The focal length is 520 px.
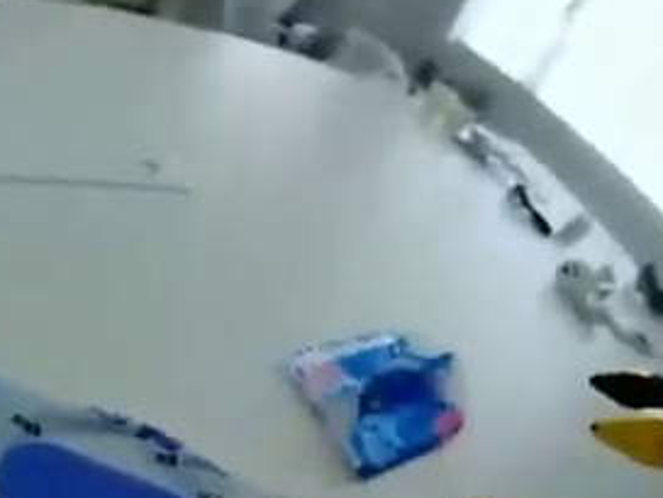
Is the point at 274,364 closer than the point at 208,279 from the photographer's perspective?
Yes

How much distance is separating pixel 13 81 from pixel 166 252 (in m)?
0.314

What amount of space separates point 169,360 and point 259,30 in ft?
9.425

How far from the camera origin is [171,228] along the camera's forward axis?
1.397 feet

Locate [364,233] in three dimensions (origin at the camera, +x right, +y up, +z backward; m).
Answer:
(0.039, 0.018, -0.603)

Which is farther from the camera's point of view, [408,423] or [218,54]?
[218,54]

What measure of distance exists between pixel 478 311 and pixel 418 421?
10.08 inches

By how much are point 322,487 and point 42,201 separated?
1.001ft

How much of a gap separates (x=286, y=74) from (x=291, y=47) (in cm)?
110.5

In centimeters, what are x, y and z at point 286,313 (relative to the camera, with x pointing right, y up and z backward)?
(-3.6, -5.2, -41.6)

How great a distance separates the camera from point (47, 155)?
1.375 ft

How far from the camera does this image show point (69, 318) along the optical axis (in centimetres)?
29.9

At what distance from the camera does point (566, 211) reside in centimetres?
143.5

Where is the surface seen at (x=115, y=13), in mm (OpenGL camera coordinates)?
(-386, 463, -859)

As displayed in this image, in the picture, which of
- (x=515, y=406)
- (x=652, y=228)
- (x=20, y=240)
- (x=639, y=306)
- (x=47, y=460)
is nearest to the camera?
(x=47, y=460)

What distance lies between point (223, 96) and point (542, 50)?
214.2 cm

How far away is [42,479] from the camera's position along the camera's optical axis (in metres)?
0.203

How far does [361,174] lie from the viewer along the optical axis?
747mm

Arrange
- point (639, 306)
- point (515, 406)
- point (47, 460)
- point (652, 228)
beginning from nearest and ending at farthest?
point (47, 460) < point (515, 406) < point (639, 306) < point (652, 228)

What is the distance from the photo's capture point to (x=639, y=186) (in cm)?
204.7

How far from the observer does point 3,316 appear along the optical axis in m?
0.271

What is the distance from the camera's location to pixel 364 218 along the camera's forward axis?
634 millimetres

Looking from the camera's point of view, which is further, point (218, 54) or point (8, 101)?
point (218, 54)
